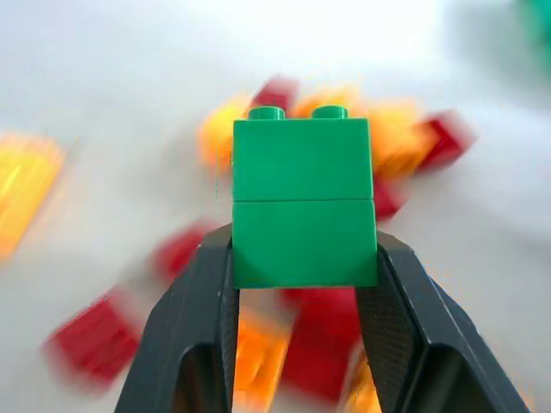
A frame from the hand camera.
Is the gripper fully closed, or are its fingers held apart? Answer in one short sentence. The gripper is partly open, with its fingers held apart by what it is gripping.
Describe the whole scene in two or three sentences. A dark gripper holds two green toy bricks stacked one on top of the other. Behind them, blurry red and orange-yellow bricks are scattered on a pale surface. Part of another green object shows at the upper right edge.
Depth estimate for the spot at (384, 384), please. (Unit: cm) Digits only. 7.0
How far away does the spot at (315, 226) sit from the point where this was shot? (Unit: cm) Digits only. 8.0
Does the green block at (305, 203) appear closer to the camera than the spot at (180, 319) in this picture? True or false? False
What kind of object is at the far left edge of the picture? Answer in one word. Brick
